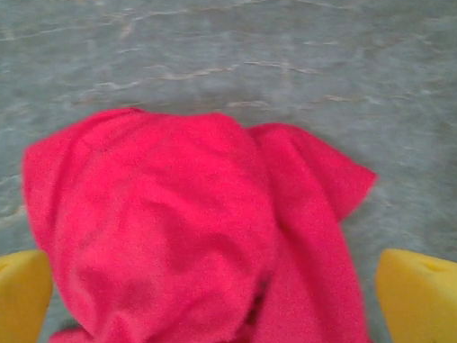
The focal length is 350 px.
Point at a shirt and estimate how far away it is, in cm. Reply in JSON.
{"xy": [191, 228], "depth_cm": 23.9}
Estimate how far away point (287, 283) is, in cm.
22.7
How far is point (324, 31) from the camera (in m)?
0.327
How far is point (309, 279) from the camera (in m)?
0.236
